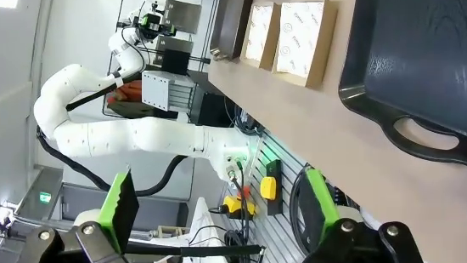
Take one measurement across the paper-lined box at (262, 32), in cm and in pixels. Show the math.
Actual span ≈ 14.8 cm
Edge pixels: (255, 67), (269, 3)
Span in pixels = √((269 - 255)² + (67 - 3)²) = 66 px
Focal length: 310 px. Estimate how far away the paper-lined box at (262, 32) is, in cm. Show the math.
Distance from the camera = focal length × actual span / span in pixels = 310 × 14.8 / 66 = 69.5 cm
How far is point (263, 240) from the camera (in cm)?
81.6
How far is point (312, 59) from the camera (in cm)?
45.7
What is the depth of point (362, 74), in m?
0.362
